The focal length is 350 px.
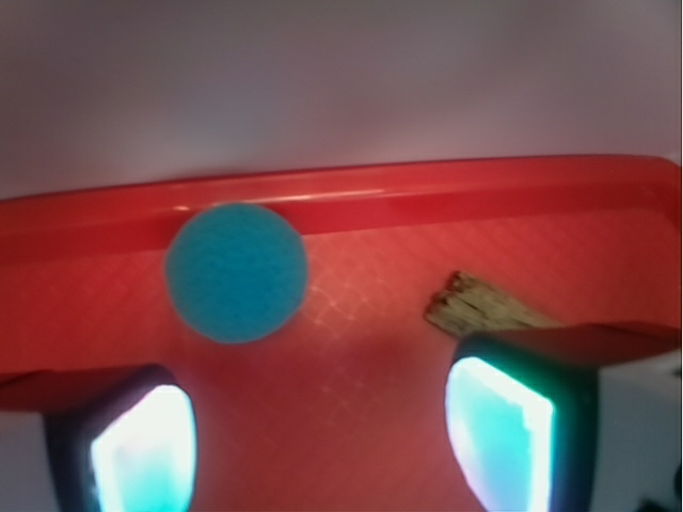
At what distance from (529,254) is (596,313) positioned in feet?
0.124

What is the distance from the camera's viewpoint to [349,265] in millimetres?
129

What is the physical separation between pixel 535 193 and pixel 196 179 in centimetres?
12.4

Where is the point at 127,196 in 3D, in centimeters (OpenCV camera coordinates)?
(-6.4, -2.1, 11.2)

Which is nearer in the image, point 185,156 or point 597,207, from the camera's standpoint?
point 185,156

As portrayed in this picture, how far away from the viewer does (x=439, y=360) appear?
0.127 metres

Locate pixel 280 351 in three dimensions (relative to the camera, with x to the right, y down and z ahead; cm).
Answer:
(-1.5, 3.1, 12.2)

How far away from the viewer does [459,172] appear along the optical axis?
0.126 m

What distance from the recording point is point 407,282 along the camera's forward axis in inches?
5.11

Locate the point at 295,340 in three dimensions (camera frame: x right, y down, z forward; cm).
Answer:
(-1.0, 2.8, 12.3)

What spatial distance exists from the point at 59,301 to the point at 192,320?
5.9cm

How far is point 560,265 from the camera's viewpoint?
0.450 feet

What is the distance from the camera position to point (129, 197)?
0.368ft

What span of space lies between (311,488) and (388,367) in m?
0.049

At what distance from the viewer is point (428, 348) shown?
0.127 meters

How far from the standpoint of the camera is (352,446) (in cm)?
12.0

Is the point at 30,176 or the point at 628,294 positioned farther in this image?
the point at 628,294

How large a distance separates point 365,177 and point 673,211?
148 millimetres

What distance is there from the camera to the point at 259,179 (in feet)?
0.389
